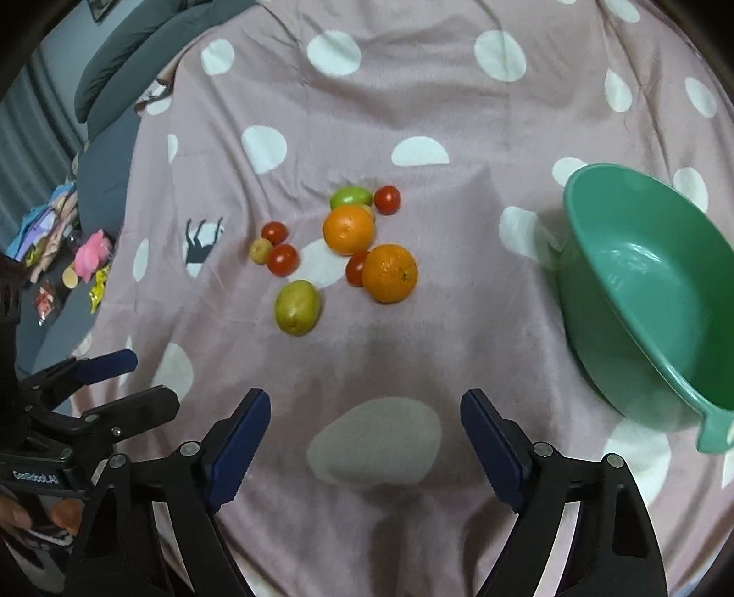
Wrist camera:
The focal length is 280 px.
closer one? the pink blanket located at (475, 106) / the smaller orange located at (391, 268) The smaller orange.
Determine the physical width of the smaller orange located at (391, 268). Probably around 40 mm.
Ignore everything else; how wide is the green fruit located at (299, 301)? I'd estimate 34 mm.
